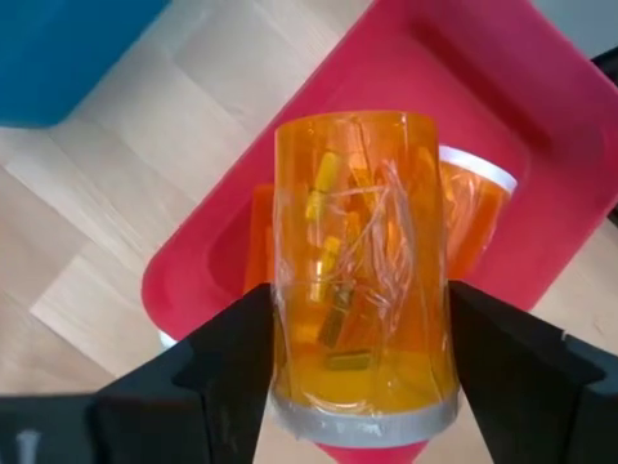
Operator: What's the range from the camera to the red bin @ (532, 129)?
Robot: Approx. 8.5 inches
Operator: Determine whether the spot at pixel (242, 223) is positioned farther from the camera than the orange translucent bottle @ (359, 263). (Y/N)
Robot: Y
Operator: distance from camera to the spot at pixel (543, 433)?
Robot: Approx. 2.5 inches
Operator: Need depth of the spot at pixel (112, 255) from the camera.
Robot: Approx. 8.5 inches
